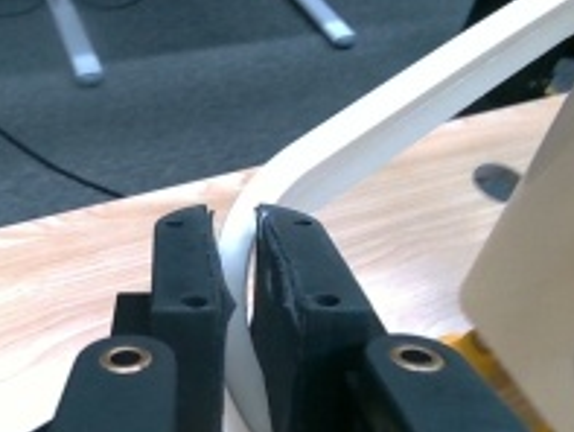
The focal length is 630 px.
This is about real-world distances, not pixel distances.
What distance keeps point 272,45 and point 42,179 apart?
811 mm

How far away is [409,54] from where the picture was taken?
1922mm

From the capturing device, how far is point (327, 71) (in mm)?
1782

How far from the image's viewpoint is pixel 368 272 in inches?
19.64

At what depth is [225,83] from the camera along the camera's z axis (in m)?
1.668

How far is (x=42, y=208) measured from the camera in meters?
1.263

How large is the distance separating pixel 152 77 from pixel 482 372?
1365 mm

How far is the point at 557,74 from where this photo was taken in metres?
1.876

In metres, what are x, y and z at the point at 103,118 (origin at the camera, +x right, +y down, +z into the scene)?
(-0.445, -0.238, 1.485)

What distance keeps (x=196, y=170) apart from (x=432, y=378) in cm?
138.0

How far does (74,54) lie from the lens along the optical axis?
1.584m

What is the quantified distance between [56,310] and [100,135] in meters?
1.091

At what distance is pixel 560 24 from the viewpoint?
17.8 cm

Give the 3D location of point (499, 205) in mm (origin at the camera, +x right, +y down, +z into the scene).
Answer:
(175, -8, 576)

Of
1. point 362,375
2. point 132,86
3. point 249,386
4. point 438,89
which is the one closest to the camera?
point 362,375

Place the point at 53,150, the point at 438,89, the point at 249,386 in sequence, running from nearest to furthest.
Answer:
the point at 249,386
the point at 438,89
the point at 53,150

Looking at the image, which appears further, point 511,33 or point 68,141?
point 68,141

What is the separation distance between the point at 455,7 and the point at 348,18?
39.4 cm

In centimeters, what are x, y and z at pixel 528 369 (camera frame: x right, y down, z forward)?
(12.6, 8.2, 36.3)

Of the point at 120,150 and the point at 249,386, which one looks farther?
the point at 120,150

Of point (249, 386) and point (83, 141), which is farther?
point (83, 141)

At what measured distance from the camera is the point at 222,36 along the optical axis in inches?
71.45

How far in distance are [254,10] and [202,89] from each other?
445 millimetres
